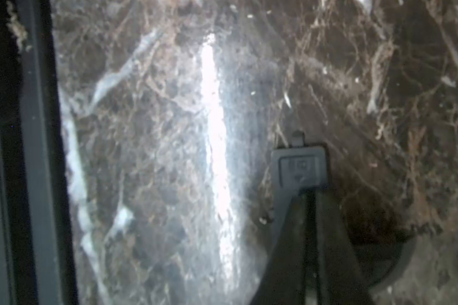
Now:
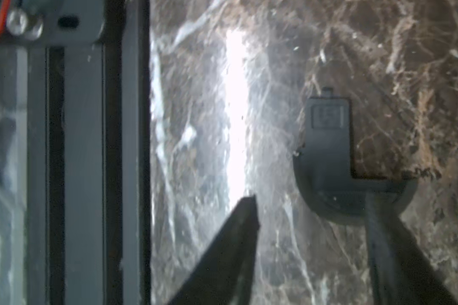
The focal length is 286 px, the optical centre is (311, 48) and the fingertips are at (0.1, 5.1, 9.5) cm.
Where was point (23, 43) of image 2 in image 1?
out of view
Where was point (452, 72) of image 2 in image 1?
[445, 103]
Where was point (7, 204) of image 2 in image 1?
out of view
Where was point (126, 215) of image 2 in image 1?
out of view
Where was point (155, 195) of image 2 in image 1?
[86, 300]
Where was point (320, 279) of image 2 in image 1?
out of view
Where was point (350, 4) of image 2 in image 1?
[316, 32]
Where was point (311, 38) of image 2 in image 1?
[270, 78]
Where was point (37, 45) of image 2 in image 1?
out of view
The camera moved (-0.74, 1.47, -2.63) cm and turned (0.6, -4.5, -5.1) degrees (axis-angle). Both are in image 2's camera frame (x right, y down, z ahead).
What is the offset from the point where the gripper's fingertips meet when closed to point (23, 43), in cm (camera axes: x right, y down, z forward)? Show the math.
Match in image 1: out of view, so can't triangulate
Depth by eye ~ 12.8 cm
Right of the camera = (x - centre x) * depth / focal length = (23 - 311) * 12.8 / 286 = -12.9 cm
Down from the camera = (y - centre y) * depth / focal length = (43 - 48) * 12.8 / 286 = -0.2 cm
From the fingertips = (right, down, depth) - fingertips = (-12.9, -0.2, 12.8) - (0.1, 5.1, 9.5) = (-13.0, -5.3, 3.3) cm
Between the fingers? no
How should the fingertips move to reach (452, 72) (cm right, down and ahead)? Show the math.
Match in image 1: (445, 103)
Lens distortion: small
Corrected for the turn = (445, 103) rotated by (-0.6, 4.5, 5.1) degrees = (468, 122)
Disparity in y = 122 - 72 = 50 px
Pixels from centre = 122 - 48 = 74 px
Depth = (focal length * move down - pixels from centre * move ahead) / disparity = (286 * 1.47 - 74 * (-2.63)) / 50 = (420.42 - (-194.62)) / 50 = 615.04 / 50 = 12.3 cm
Right of the camera = (x - centre x) * depth / focal length = (452 - 311) * 12.3 / 286 = 6.1 cm
Down from the camera = (y - centre y) * depth / focal length = (72 - 48) * 12.3 / 286 = 1.0 cm
From the fingertips = (right, down, depth) - fingertips = (6.1, 1.0, 12.3) - (0.1, 5.1, 9.5) = (6.0, -4.1, 2.8) cm
Between the fingers? no
